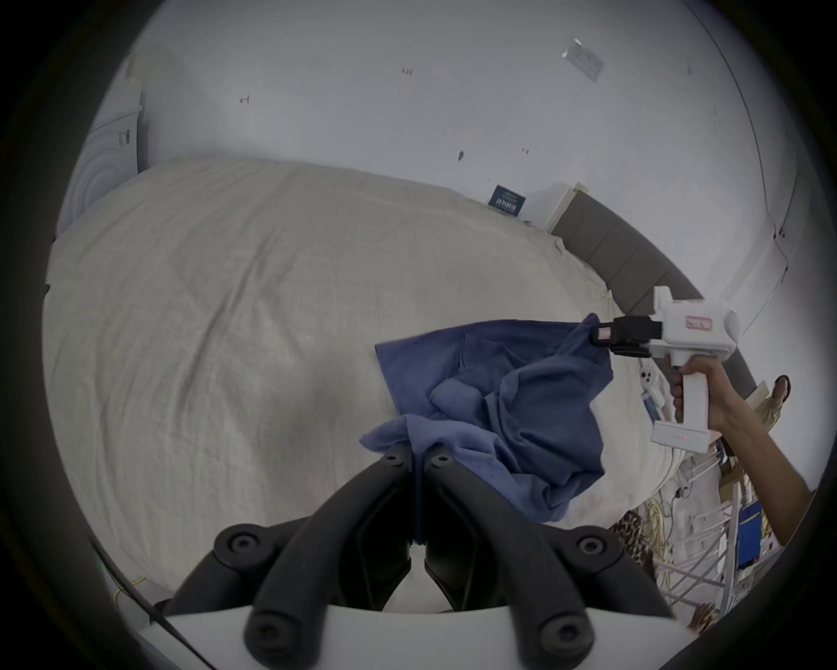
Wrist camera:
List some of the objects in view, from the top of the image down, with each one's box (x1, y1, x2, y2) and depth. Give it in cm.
1. dark blue box: [488, 185, 525, 216], 106.3 cm
2. grey headboard: [552, 192, 756, 397], 66.2 cm

